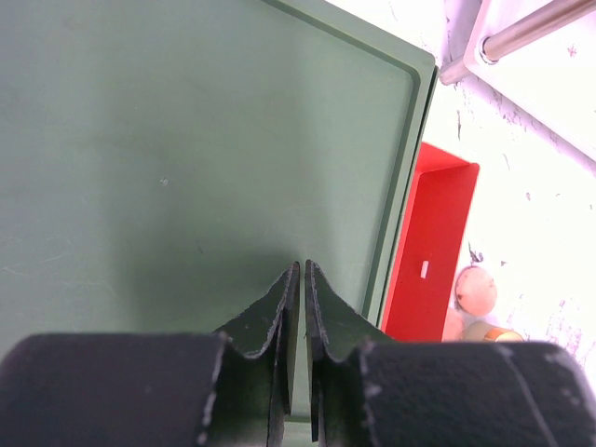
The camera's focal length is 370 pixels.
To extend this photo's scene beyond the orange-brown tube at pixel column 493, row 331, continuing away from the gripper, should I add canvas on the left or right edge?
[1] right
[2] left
1
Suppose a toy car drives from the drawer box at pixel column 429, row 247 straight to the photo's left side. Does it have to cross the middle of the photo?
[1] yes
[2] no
1
